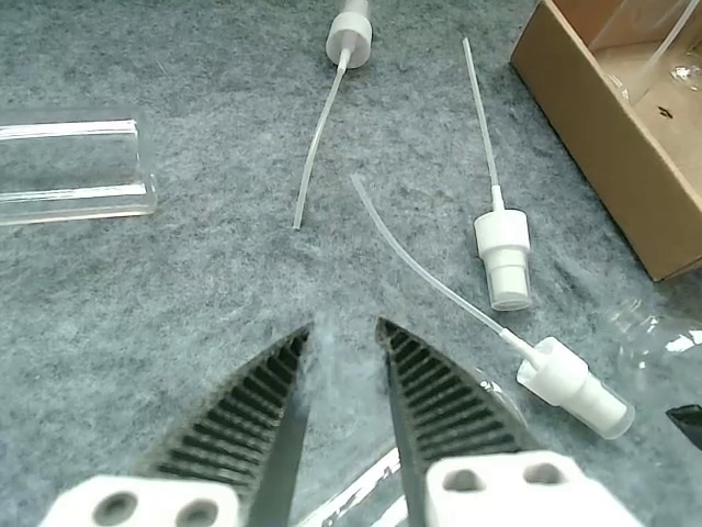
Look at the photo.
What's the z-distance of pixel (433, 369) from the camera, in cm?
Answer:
10.9 cm from the camera.
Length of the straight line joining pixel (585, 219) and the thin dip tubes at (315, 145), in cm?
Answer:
My estimate is 14.1 cm.
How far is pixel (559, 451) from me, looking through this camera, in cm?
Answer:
19.7 cm.
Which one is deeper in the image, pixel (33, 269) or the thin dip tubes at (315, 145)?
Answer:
The thin dip tubes at (315, 145) is the more distant one.
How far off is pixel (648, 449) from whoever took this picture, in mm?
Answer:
Somewhere near 204 mm.
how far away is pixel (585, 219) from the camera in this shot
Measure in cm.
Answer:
The depth is 25.2 cm.
